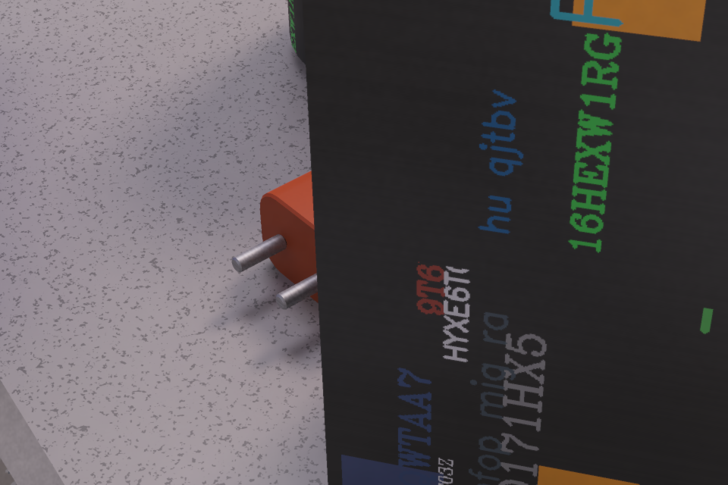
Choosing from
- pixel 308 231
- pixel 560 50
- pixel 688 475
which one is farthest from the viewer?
pixel 308 231

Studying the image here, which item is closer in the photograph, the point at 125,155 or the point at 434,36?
the point at 434,36

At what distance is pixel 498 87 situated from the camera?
27.3 centimetres

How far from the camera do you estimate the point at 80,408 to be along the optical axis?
0.381 metres

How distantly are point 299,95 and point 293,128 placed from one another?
0.018 metres

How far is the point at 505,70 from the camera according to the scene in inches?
10.64

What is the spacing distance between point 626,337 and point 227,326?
0.133 meters

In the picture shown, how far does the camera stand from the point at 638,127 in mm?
270

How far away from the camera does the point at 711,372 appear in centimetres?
30.1

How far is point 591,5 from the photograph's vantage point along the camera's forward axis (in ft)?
0.845

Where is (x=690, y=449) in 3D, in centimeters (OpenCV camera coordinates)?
(6.6, 4.2, 31.5)

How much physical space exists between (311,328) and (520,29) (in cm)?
15.4

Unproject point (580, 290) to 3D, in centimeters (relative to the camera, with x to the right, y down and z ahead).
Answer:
(4.1, 0.9, 29.7)

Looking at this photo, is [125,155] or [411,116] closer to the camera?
[411,116]

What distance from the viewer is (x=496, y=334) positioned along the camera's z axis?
0.310 metres

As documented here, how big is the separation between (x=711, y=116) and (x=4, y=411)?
14.7cm

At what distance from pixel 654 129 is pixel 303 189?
15.0 centimetres

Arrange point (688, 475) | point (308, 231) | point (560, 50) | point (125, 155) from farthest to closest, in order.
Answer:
point (125, 155)
point (308, 231)
point (688, 475)
point (560, 50)

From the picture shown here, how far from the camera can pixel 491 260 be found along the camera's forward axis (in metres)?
0.298

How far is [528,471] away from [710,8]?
4.74 inches

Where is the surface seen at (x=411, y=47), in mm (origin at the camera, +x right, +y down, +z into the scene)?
(8, -34, 272)

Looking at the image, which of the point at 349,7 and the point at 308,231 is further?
the point at 308,231

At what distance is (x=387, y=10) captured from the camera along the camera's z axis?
26.9cm
